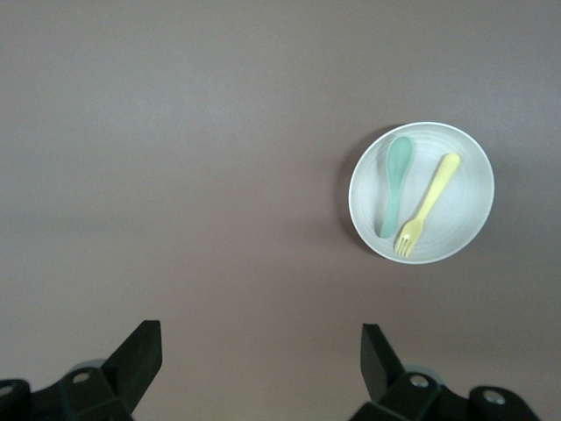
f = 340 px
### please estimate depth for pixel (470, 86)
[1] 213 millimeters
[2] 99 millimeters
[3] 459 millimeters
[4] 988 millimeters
3

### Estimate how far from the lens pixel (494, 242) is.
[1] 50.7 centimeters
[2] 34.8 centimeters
1

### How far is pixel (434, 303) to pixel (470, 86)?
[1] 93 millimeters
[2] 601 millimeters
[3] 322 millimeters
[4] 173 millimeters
3

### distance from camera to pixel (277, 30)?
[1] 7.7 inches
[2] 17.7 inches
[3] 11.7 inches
2

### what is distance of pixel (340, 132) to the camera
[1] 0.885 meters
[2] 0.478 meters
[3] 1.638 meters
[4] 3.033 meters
2

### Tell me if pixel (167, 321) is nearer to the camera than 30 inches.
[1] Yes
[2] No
1

